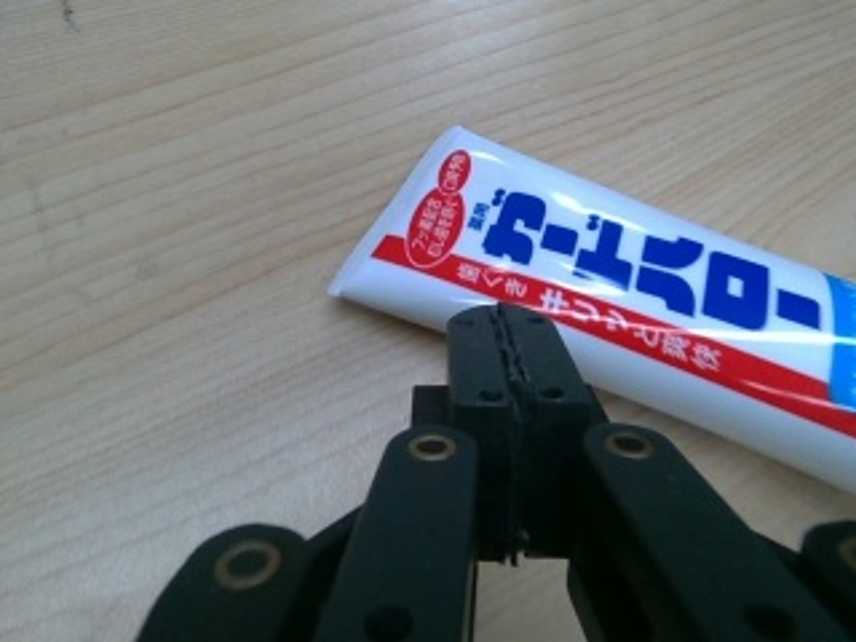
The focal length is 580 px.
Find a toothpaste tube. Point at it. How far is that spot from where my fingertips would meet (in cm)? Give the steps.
Where the fingertips would meet: pixel (486, 354), depth ~ 11.2 cm
Toothpaste tube: pixel (835, 378), depth ~ 12.1 cm
Forward = object depth - fingertip depth = 12.1 - 11.2 = 0.9 cm
Right of the fingertips ~ 7.5 cm
Down from the fingertips ~ 0.6 cm
Total distance = sqrt(forward**2 + right**2 + down**2) = sqrt(0.9**2 + 7.5**2 + 0.6**2) = 7.6 cm
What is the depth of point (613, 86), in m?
0.177
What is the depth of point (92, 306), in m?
0.135
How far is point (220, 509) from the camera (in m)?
0.117
